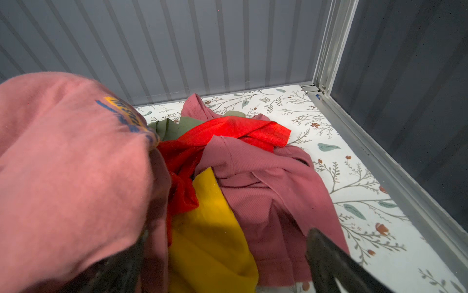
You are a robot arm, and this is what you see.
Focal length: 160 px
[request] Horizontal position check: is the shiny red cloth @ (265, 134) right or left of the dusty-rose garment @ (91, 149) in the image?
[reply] Right
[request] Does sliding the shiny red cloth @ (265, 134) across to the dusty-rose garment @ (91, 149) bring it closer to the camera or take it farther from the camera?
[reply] Closer
